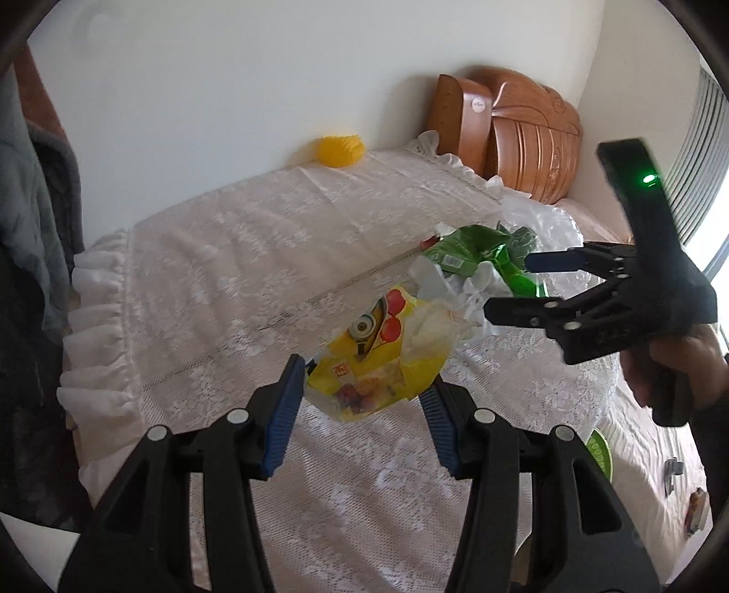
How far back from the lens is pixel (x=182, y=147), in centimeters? 32 centimeters
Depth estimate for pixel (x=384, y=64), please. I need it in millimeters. 406 millimeters
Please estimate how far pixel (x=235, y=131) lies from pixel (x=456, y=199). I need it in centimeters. 38 centimeters
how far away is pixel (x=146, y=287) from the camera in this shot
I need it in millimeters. 252 millimeters
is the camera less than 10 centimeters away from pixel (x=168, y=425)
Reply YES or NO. NO
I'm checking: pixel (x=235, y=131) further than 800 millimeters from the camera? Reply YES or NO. NO
